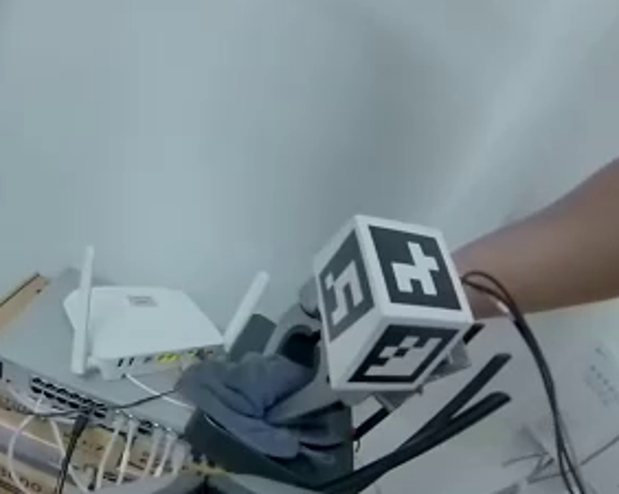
**Work out how far the spot at 301,385 is from the camera's viewpoint. Roughly is fine.**
It's roughly 284 mm from the lens.

**Work out how far the spot at 150,464 is from the camera's viewpoint. Roughly is fine.**
It's roughly 247 mm from the lens.

**Work out how far the spot at 12,257 is from the camera's viewpoint. Roughly is fine.**
It's roughly 428 mm from the lens.

**Work out how far the spot at 297,102 is from the camera's viewpoint. Roughly is fine.**
It's roughly 431 mm from the lens.

**Work out how far the spot at 224,376 is from the camera's viewpoint. Roughly is fine.**
It's roughly 265 mm from the lens.

**Work out how far the spot at 266,154 is from the camera's viewpoint. Roughly is fine.**
It's roughly 449 mm from the lens.

